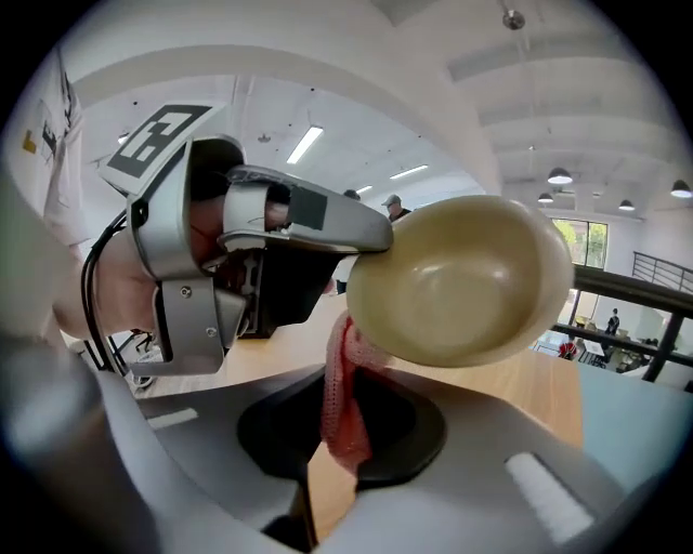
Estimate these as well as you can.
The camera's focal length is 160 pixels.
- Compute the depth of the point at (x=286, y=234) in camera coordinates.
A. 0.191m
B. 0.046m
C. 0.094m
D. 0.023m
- C. 0.094m
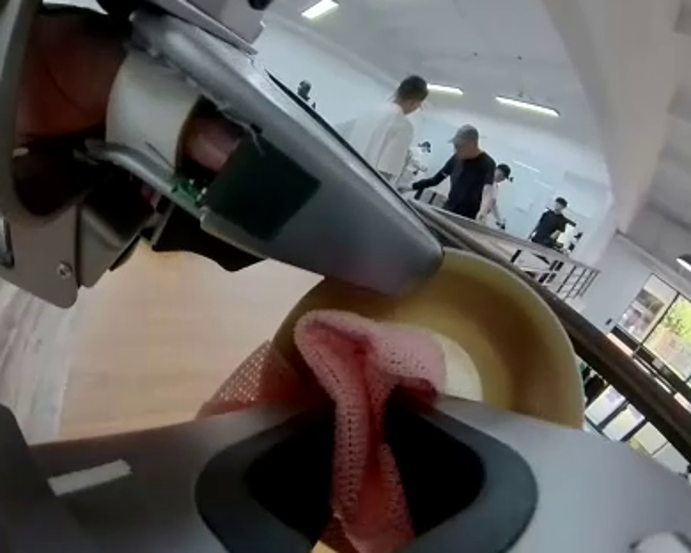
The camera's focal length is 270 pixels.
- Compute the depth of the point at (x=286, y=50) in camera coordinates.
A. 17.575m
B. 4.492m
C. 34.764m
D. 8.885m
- B. 4.492m
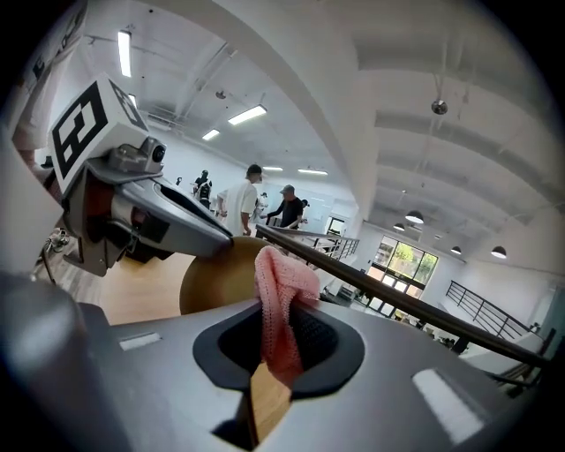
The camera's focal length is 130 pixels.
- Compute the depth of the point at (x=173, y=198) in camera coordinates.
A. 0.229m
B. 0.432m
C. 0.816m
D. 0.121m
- D. 0.121m
